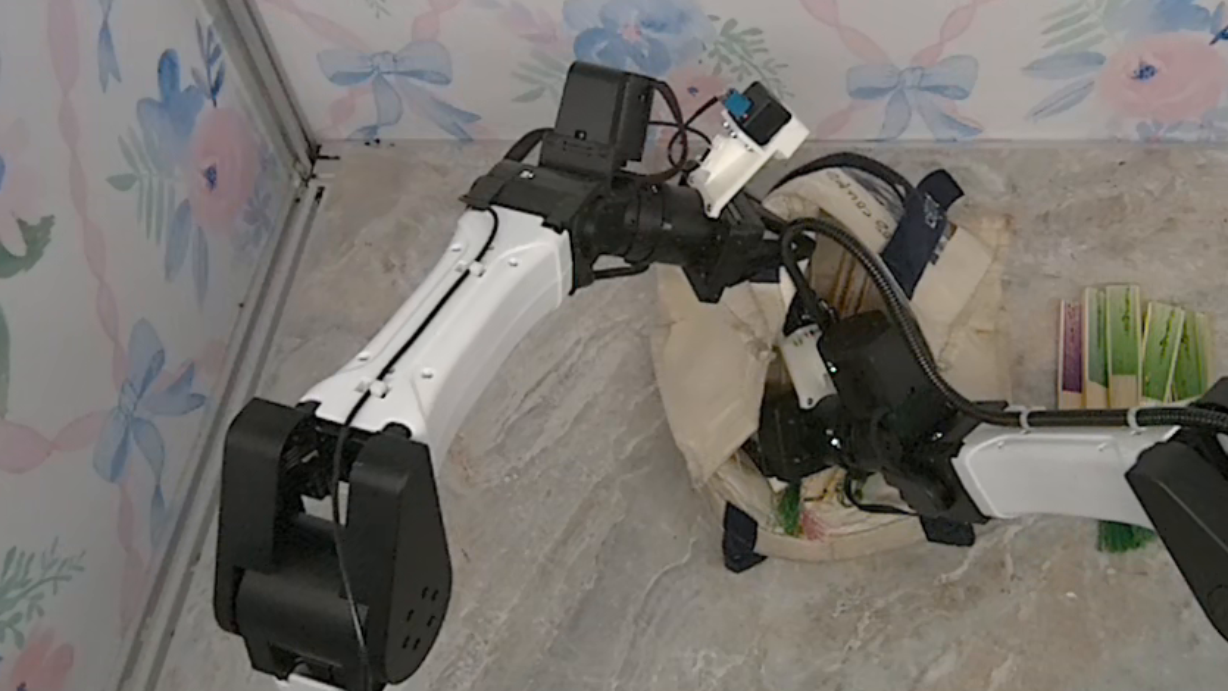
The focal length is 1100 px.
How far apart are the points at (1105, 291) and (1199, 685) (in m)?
0.380
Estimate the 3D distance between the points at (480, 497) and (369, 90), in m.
0.501
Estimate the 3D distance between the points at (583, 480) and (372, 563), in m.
0.490
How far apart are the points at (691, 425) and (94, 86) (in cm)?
56.8
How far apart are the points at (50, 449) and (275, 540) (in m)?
0.467
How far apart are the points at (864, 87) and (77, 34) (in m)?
0.740
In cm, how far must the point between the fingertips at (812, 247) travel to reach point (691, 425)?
18.5
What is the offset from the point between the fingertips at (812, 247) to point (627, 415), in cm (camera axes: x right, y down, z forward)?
-16.4, 15.4, 18.2
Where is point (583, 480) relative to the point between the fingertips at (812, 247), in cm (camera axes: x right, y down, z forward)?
-19.8, 20.4, 13.3
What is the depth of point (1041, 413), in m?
0.689
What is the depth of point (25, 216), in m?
0.813
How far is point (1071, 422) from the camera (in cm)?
66.4
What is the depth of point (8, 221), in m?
0.791
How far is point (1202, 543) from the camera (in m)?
0.543
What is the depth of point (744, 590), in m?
0.913
